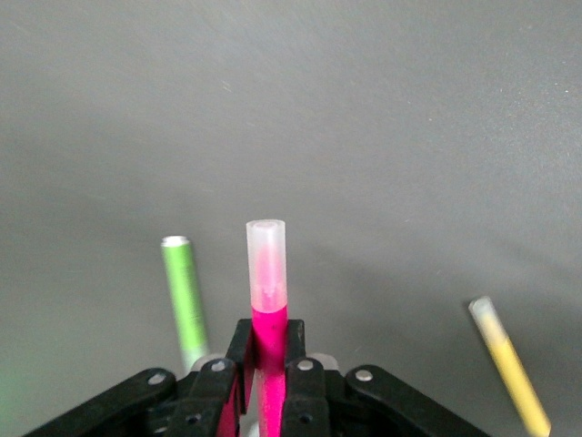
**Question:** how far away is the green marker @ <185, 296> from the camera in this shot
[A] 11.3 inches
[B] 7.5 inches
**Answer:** [A] 11.3 inches

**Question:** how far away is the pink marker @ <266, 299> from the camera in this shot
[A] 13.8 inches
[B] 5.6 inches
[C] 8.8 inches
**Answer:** [B] 5.6 inches

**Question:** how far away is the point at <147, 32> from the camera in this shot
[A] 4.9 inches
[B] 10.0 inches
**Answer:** [B] 10.0 inches

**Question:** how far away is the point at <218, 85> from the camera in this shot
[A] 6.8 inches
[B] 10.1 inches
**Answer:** [B] 10.1 inches

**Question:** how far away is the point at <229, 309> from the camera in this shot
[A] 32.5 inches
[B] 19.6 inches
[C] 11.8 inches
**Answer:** [C] 11.8 inches

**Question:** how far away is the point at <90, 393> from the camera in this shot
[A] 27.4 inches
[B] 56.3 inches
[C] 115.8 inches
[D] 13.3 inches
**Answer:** [D] 13.3 inches

